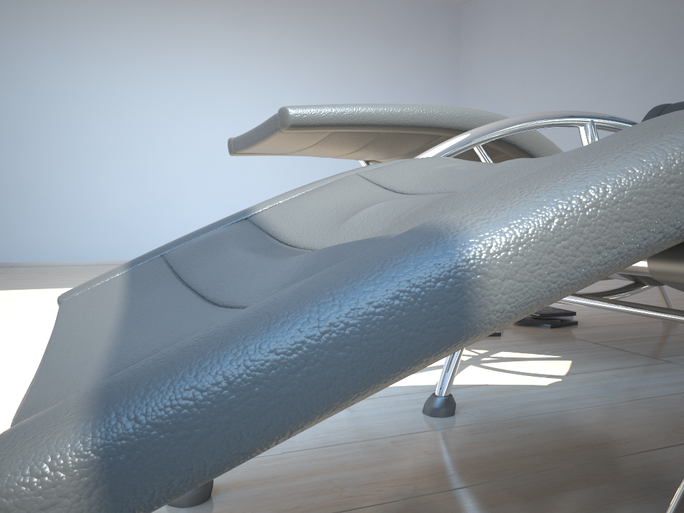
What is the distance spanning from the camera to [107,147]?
5537 mm

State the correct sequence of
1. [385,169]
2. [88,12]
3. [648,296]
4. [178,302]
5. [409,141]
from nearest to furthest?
[178,302] → [385,169] → [409,141] → [648,296] → [88,12]

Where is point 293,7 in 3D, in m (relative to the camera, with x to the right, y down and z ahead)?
(-0.50, -2.59, 6.14)

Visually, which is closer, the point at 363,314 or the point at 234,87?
the point at 363,314

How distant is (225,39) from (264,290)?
6050 millimetres

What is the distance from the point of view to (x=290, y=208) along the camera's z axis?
2.56ft

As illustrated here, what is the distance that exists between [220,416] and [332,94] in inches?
251

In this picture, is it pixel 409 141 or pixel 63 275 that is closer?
pixel 409 141

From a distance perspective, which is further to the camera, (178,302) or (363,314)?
(178,302)

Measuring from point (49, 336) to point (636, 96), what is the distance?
453cm

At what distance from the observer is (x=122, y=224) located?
5630 mm

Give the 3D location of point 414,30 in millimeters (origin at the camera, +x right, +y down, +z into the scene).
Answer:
(818, -2553, 6690)

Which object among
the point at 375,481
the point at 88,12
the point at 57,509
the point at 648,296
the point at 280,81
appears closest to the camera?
the point at 57,509

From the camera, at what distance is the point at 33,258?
5357mm

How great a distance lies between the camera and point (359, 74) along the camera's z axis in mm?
6461

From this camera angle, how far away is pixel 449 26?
22.5 ft

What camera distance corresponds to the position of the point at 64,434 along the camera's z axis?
0.24 meters

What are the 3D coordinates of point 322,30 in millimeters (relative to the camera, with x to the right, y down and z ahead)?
(-202, -2395, 6274)

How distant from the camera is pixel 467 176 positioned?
0.67 metres

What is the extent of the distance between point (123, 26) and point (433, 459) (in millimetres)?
5550

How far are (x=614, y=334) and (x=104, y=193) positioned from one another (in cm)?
470

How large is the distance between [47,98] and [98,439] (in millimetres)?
5882

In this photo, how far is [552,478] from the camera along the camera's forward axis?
1027 millimetres
